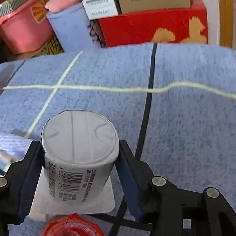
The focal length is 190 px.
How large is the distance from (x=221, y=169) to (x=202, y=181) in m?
0.02

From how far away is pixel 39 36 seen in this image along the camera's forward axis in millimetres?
679

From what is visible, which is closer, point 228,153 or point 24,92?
point 228,153

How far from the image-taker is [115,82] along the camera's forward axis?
28.2 cm

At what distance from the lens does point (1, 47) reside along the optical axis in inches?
27.47

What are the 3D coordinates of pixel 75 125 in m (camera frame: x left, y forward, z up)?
(0.026, 0.113, -0.005)

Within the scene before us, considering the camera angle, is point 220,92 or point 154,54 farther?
point 154,54

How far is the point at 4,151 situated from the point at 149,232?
18.4 centimetres

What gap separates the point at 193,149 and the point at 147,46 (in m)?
0.22

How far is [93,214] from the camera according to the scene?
160 millimetres

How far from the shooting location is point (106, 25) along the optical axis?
0.63 meters

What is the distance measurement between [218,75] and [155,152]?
0.496 feet

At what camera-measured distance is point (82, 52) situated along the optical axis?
372 mm

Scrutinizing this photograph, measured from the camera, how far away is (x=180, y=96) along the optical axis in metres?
0.23

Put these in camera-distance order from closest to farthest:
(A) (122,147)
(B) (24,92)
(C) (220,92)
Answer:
(A) (122,147)
(C) (220,92)
(B) (24,92)

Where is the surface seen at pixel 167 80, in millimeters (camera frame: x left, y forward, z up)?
(-70, 255, 51)

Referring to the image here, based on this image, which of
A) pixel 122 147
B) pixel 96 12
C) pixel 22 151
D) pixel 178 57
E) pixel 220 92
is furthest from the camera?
pixel 96 12

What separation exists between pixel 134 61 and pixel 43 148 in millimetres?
249

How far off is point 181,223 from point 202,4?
68.6cm

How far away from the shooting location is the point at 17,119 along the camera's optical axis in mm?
273

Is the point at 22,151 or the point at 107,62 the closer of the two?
the point at 22,151

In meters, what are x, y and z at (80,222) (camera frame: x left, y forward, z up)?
(0.023, 0.118, -0.075)

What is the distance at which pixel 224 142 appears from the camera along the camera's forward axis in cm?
17.8
